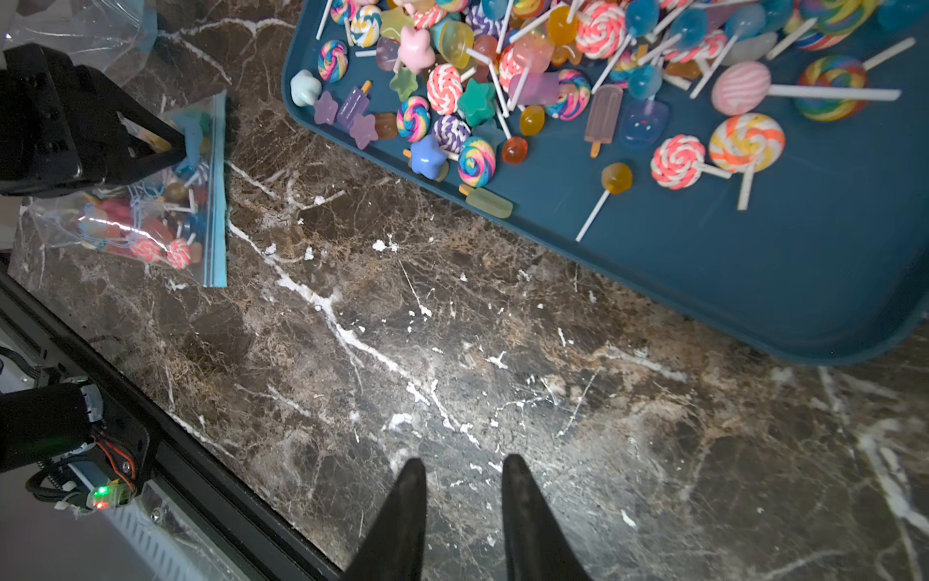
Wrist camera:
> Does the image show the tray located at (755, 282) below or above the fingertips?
above
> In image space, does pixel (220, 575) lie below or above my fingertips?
below
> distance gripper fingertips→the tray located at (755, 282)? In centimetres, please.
16.4 centimetres
